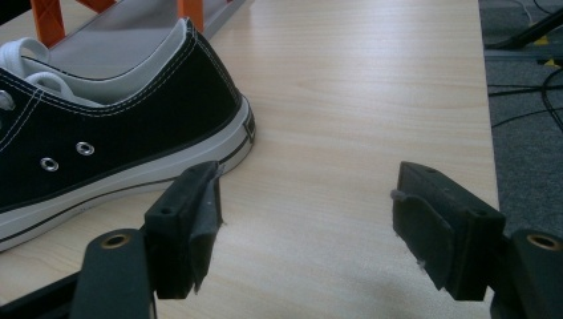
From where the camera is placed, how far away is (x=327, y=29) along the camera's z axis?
278 mm

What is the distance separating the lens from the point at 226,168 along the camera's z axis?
0.184 meters

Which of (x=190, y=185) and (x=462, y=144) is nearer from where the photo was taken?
(x=190, y=185)

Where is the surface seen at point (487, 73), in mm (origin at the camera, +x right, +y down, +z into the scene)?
(827, -341, 1143)

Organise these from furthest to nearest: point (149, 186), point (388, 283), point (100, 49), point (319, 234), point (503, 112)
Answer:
point (503, 112) > point (100, 49) > point (149, 186) > point (319, 234) > point (388, 283)

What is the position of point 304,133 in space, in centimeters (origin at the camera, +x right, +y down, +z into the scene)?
(1.6, -1.7, 19.5)

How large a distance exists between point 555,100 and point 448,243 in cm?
130.6

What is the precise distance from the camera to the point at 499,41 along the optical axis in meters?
1.245

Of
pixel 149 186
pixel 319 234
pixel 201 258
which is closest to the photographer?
pixel 201 258

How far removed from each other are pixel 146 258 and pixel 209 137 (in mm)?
115

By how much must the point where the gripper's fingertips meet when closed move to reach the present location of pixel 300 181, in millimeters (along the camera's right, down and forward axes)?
(3, 7, 58)

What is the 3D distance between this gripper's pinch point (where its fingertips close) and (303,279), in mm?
54

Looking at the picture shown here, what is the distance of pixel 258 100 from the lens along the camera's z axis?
229 millimetres

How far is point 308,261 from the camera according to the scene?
0.456 ft

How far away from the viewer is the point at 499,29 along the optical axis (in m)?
1.303

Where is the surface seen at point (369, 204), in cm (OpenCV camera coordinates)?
(4.7, 2.4, 15.2)

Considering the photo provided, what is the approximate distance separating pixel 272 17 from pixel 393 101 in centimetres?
19.0

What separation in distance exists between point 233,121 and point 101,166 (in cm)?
7.7

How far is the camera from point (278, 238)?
15.0 cm

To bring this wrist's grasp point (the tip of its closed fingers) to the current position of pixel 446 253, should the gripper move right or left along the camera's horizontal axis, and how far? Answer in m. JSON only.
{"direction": "right", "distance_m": 0.033}

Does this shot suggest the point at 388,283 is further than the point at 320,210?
No

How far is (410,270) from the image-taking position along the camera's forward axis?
0.417 ft

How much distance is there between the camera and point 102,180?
16.5 cm

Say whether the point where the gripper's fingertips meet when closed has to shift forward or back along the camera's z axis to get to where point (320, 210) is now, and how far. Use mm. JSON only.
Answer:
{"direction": "forward", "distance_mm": 43}

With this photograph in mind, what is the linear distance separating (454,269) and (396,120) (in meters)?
0.131

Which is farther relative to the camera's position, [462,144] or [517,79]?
[517,79]

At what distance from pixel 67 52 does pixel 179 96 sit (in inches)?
12.65
